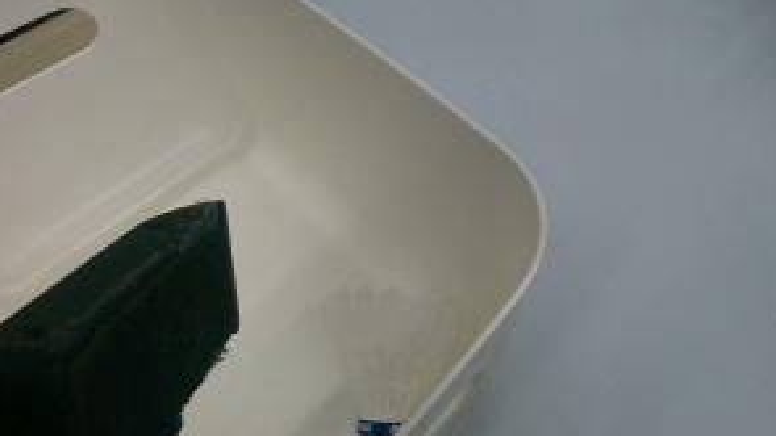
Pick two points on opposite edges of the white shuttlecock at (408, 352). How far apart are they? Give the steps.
Real span ≈ 5.9 cm
Endpoints: (346, 368), (460, 339)
Span in the image = √((460 − 346)² + (368 − 339)²) = 118 px
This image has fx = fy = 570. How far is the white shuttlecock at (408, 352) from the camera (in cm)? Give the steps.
Depth = focal length × real span ÷ span in the image = 570 × 5.9 ÷ 118 = 28.5 cm
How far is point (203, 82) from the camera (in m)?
0.330
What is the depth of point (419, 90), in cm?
19.3
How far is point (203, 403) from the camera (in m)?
0.272
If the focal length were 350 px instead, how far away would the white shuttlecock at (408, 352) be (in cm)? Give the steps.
Depth = focal length × real span ÷ span in the image = 350 × 5.9 ÷ 118 = 17.5 cm
